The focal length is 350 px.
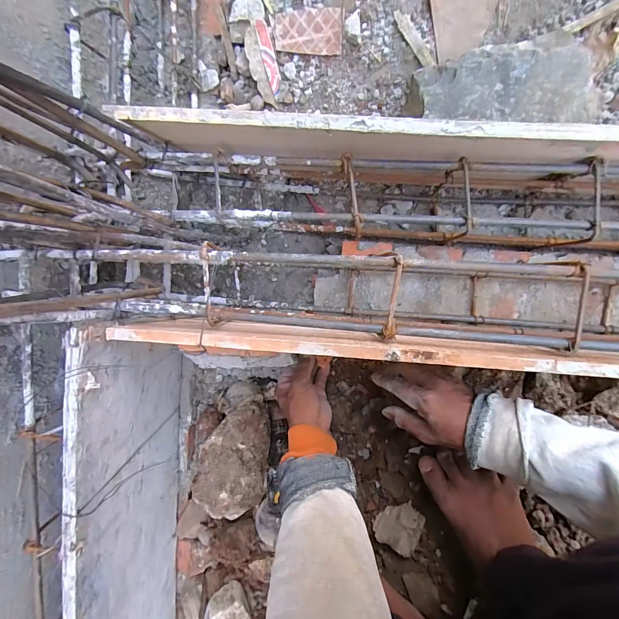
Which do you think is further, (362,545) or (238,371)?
(238,371)

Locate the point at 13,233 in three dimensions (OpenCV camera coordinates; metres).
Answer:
(-0.231, -0.060, 0.270)

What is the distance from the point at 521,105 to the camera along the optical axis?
18.42 inches

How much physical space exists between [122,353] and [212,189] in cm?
34.5

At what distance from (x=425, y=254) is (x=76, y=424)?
49.5cm

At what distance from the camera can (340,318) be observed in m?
0.442

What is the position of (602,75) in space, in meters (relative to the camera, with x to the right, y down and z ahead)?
(0.431, -0.345, 0.507)

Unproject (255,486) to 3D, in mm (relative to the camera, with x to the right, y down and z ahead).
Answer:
(-84, 279, 543)

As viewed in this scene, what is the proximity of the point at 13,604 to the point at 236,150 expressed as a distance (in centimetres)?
67.5

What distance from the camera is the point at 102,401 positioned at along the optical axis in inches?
14.81

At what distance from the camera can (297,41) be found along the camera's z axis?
58.3 cm

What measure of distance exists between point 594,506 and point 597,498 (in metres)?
0.014

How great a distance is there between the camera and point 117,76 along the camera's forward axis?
559 mm

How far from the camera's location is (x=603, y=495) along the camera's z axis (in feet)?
0.993

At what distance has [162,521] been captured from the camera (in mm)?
552

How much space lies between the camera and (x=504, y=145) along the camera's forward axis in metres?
0.386

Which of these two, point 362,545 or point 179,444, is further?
point 179,444

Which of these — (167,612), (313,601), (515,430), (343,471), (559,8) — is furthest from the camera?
(167,612)

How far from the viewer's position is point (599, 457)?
300 millimetres

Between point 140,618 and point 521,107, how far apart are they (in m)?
0.900

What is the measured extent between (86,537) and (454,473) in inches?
17.30

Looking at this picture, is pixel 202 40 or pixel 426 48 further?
pixel 202 40

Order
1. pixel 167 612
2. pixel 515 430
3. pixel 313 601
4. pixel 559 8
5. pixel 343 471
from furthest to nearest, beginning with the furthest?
1. pixel 167 612
2. pixel 559 8
3. pixel 343 471
4. pixel 515 430
5. pixel 313 601
